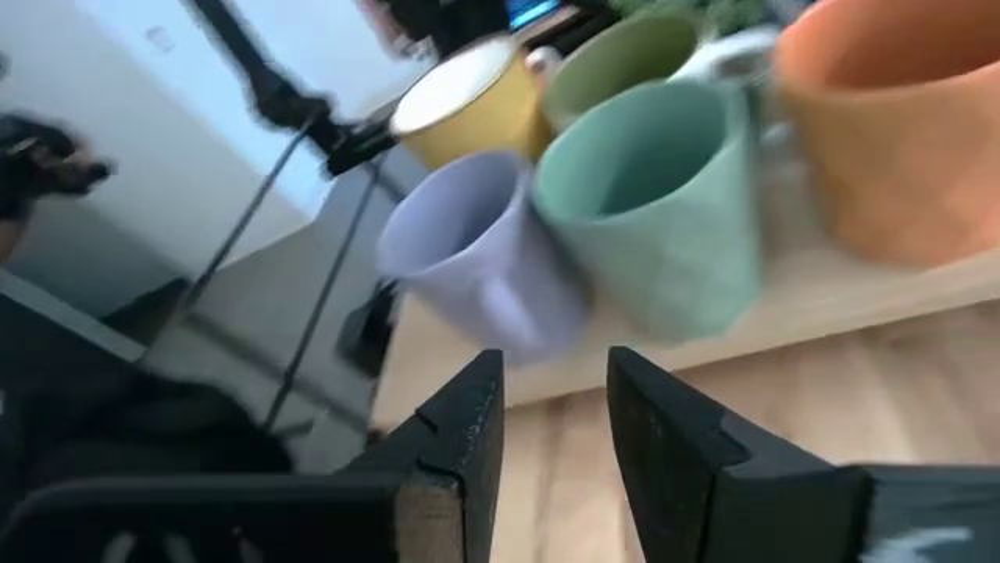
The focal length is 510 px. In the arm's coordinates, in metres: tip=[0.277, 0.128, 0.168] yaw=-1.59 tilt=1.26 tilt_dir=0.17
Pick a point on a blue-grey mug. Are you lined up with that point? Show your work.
Blue-grey mug: pixel (475, 249)
Spot straight below the gripper: below the image
Gap right in the image ≈ -0.048 m
Gap up in the image ≈ 0.106 m
Image right, in the arm's axes = (cos(yaw), sin(yaw)) = (cos(-1.59), sin(-1.59)) = (-0.019, -1.000)
Image up, in the arm's axes = (-sin(yaw), cos(yaw)) = (1.000, -0.019)
Move = gap right · image right + gap up · image up = -0.048 · (-0.019, -1.000) + 0.106 · (1.000, -0.019) = (0.107, 0.046) m
Target = tip + move = (0.277, 0.128) + (0.107, 0.046) = (0.384, 0.174) m
Distance to move = √(0.107² + 0.046²) = 0.116 m
Lined up (within 0.02 m)? 0.116 ≥ 0.02, so no
